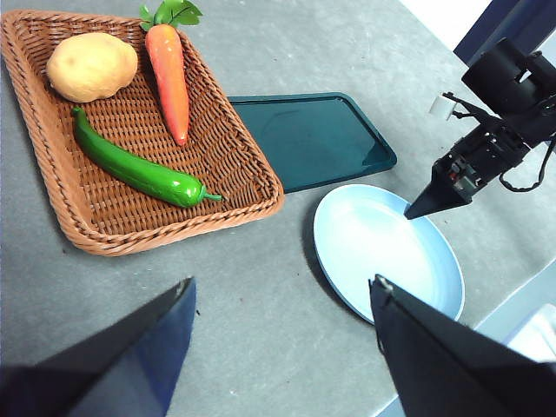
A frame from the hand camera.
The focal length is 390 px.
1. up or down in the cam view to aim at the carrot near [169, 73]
The gripper should go up.
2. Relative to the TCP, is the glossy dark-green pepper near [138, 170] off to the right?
No.
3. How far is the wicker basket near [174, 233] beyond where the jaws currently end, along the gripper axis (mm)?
171 mm ahead.
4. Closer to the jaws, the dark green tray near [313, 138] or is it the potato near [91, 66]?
Closer one's the potato.
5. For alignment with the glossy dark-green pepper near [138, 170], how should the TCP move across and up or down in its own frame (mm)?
It's 133 mm to the left and 22 mm down.
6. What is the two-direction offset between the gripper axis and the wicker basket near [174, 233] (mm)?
The alignment correction needed for the wicker basket near [174, 233] in the end effector's frame is 87 mm to the left and 55 mm down.
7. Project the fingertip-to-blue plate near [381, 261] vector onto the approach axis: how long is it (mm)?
Close to 306 mm.
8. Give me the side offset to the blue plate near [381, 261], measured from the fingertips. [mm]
I'd say 117 mm to the right.
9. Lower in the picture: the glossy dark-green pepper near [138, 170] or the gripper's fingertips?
In the picture, the gripper's fingertips appear lower than the glossy dark-green pepper near [138, 170].
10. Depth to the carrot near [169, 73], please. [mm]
The carrot near [169, 73] sits about 434 mm away.
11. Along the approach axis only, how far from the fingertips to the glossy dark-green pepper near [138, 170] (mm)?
Approximately 235 mm.
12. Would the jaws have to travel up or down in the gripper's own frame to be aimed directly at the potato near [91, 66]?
To aim directly at the potato near [91, 66], the end effector must shift, in its own frame, up.
